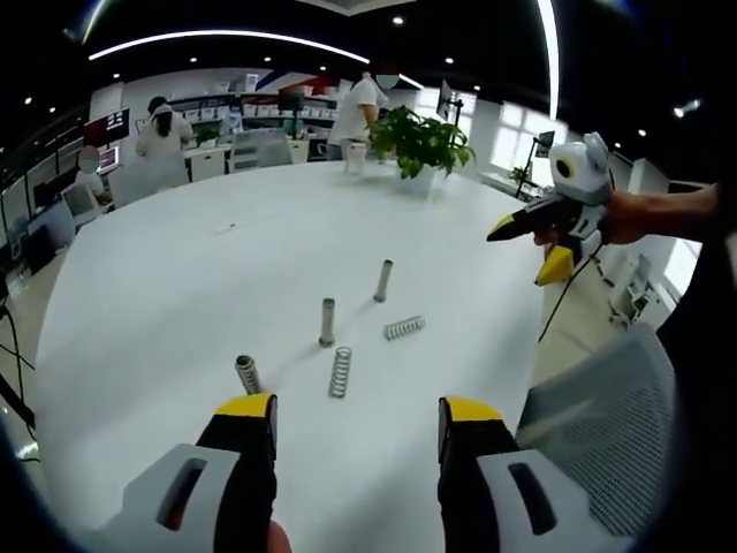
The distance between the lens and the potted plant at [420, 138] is 27 in.
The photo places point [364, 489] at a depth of 5 in.
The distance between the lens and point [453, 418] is 3 in.
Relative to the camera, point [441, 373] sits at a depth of 9 in.
